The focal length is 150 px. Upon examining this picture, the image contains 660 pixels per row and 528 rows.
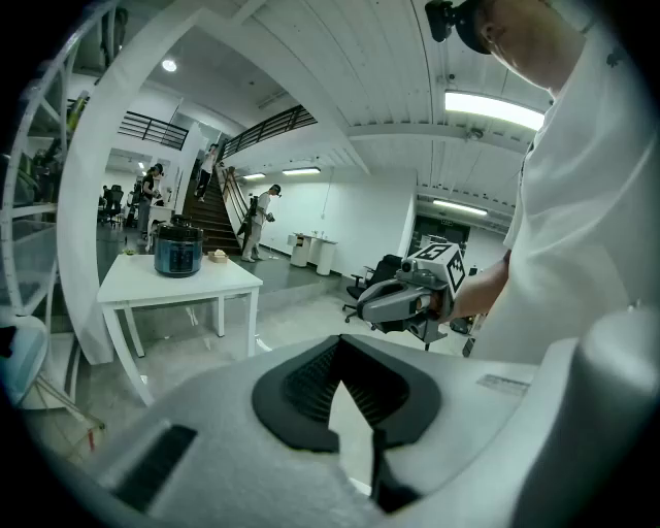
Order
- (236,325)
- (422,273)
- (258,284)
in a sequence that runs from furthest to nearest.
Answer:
1. (236,325)
2. (258,284)
3. (422,273)

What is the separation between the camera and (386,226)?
9.985ft

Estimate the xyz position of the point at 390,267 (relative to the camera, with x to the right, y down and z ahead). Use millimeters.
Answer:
(936, 99, 2500)

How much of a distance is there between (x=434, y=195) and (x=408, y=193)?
989mm

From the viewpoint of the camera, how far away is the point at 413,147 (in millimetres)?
2049

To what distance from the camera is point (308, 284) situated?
2.611 metres

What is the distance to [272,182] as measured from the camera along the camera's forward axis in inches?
186.15

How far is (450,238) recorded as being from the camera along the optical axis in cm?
439.1

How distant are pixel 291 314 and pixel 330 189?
304.4 cm

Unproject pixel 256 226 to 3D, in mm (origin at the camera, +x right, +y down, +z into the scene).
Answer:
(-1652, -753, 3061)

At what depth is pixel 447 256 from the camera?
0.207 meters

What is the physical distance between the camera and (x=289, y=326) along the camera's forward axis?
5.855 feet

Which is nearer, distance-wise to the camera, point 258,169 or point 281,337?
point 281,337

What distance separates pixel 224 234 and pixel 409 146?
4255mm

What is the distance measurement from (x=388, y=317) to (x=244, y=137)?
619.2 cm

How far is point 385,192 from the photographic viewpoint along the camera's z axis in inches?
119.31

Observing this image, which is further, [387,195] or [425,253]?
[387,195]
